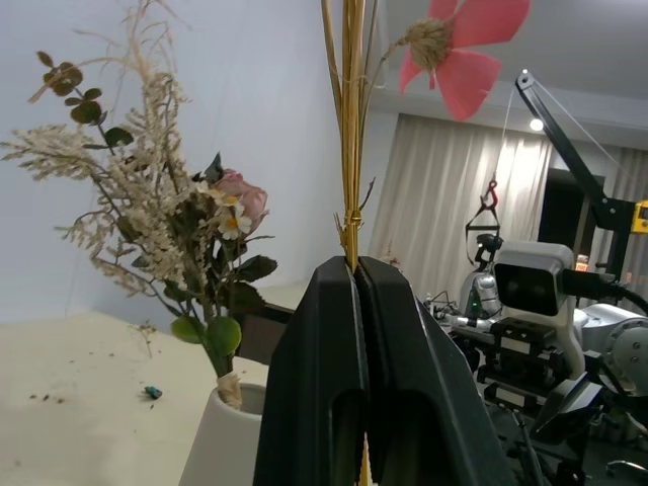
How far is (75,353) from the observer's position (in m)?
0.599

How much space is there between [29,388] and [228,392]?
351mm

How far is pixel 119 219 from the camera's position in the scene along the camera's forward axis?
25.7 centimetres

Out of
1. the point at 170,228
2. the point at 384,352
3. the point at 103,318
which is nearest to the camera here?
the point at 384,352

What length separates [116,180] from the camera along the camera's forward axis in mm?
248

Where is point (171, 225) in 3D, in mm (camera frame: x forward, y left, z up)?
(249, 95, 12)

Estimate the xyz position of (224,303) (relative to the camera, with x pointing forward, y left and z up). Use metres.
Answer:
(0.267, 0.067, -0.039)

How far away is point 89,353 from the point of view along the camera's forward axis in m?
0.612

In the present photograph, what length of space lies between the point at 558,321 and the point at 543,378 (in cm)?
3.9

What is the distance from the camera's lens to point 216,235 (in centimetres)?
25.1

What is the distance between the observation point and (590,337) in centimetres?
29.4

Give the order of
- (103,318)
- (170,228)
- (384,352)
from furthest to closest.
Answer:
1. (103,318)
2. (170,228)
3. (384,352)

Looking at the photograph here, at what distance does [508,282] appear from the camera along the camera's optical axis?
10.47 inches

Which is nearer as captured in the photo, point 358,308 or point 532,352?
point 358,308

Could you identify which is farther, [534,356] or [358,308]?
[534,356]

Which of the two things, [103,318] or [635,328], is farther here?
[103,318]

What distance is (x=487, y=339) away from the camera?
0.282m

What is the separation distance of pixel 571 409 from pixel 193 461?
244 mm

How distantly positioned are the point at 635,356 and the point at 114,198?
379 mm

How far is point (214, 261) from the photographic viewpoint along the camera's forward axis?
0.256 metres

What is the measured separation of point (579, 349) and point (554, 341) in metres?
0.018

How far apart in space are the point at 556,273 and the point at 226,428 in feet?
0.754

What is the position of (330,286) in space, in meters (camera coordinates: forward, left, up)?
(0.074, -0.001, -0.008)
